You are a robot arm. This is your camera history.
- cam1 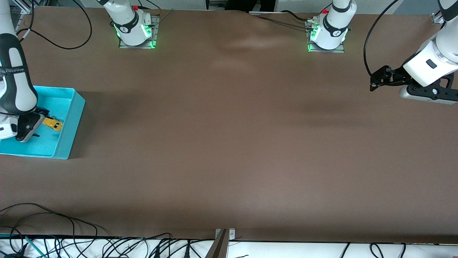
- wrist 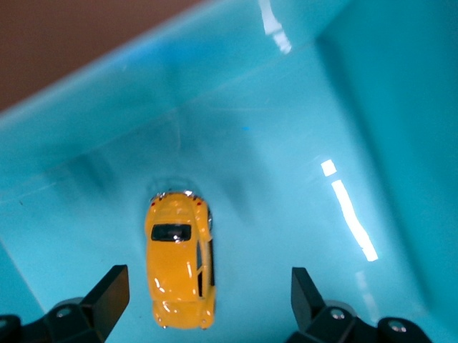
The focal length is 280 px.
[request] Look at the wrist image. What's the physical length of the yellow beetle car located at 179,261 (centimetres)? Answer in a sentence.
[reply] That's around 9.9 cm.
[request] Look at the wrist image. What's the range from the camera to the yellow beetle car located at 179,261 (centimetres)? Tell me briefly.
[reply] Close to 18.2 cm.
